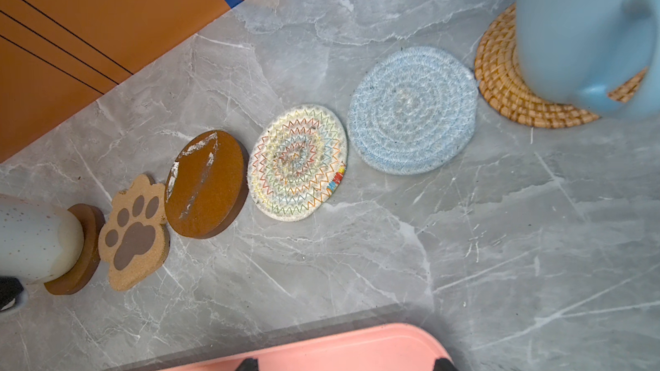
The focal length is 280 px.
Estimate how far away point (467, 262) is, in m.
0.189
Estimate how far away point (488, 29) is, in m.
0.218
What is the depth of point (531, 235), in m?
0.178
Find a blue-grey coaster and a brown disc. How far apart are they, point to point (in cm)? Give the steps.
Blue-grey coaster: at (413, 108), depth ≈ 22.4 cm
Brown disc: at (206, 182), depth ≈ 28.6 cm
Difference across the image ≈ 20.4 cm
Depth difference = 28.6 - 22.4 = 6.2 cm
Total distance = √(difference across the image² + depth difference²) = √(20.4² + 6.2²) = 21.3 cm
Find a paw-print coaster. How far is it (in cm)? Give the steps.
Pixel: (134, 236)
Edge pixels: (129, 188), (137, 282)
Apparent size = √((137 - 129)² + (282 - 188)²) = 94 px
True size ≈ 11.3 cm
Depth = focal length · true size / apparent size = 280 · 11.3 / 94 = 33.7 cm
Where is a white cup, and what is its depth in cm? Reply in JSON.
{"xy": [21, 237], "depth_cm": 28.4}
